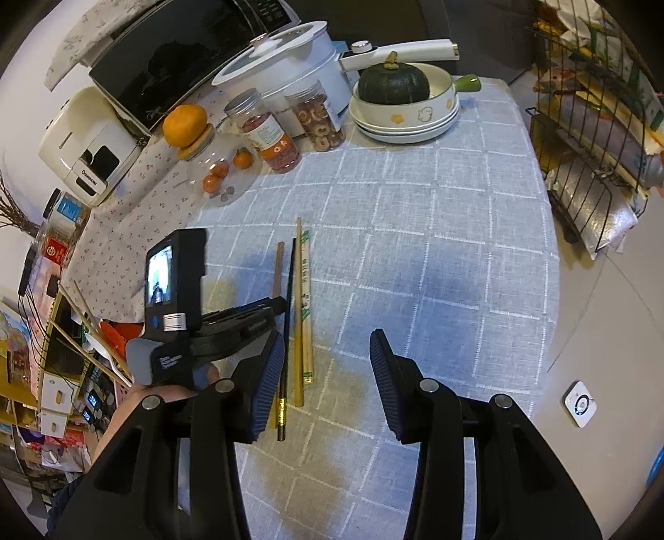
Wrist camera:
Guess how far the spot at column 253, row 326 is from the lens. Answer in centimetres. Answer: 20 cm
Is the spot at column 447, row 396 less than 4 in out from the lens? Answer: yes
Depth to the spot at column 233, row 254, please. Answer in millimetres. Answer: 373 mm
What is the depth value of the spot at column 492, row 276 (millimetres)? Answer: 220 mm
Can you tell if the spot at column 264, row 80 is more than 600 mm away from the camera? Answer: no
